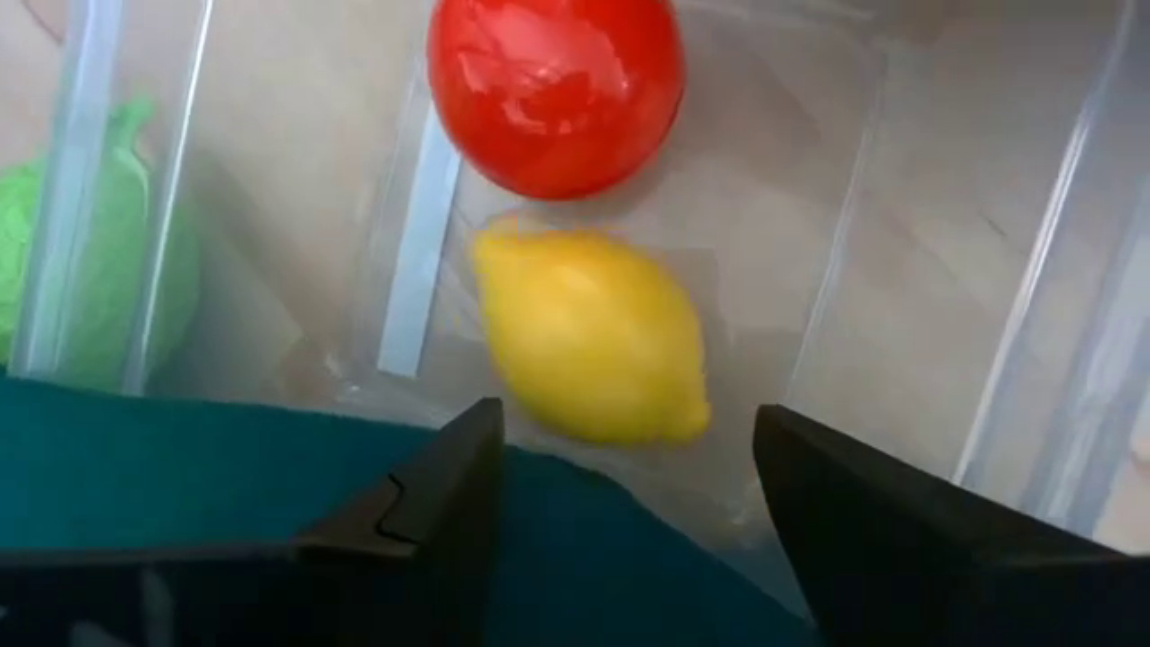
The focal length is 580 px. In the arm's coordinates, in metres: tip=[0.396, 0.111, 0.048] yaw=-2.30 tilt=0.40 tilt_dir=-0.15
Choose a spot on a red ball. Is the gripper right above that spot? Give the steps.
Red ball: pixel (552, 90)
Spot straight below the gripper: (641, 415)
Offset right in the picture ≈ -0.016 m
Offset up in the picture ≈ 0.064 m
Picture right, in the arm's axes = (cos(yaw), sin(yaw)) = (cos(-2.30), sin(-2.30)) = (-0.666, -0.746)
Picture up, in the arm's axes = (-sin(yaw), cos(yaw)) = (0.746, -0.666)
Move = offset right × picture right + offset up × picture up = -0.016 × (-0.666, -0.746) + 0.064 × (0.746, -0.666) = (0.058, -0.031) m
Goal = tip + move = (0.396, 0.111) + (0.058, -0.031) = (0.454, 0.080) m
Length of the move = √(0.058² + (-0.031)²) = 0.066 m
Lined up (within 0.02 m)? 0.066 ≥ 0.02, so no
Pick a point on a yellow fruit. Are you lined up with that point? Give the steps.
Yellow fruit: pixel (590, 353)
Spot straight below the gripper: (641, 415)
Offset right in the picture ≈ -0.010 m
Offset up in the picture ≈ 0.013 m
Picture right, in the arm's axes = (cos(yaw), sin(yaw)) = (cos(-2.30), sin(-2.30)) = (-0.666, -0.746)
Picture up, in the arm's axes = (-sin(yaw), cos(yaw)) = (0.746, -0.666)
Move = offset right × picture right + offset up × picture up = -0.010 × (-0.666, -0.746) + 0.013 × (0.746, -0.666) = (0.016, -0.001) m
Goal = tip + move = (0.396, 0.111) + (0.016, -0.001) = (0.412, 0.110) m
Length of the move = √(0.016² + (-0.001)²) = 0.016 m
Lined up (within 0.02 m)? 0.016 < 0.02, so yes
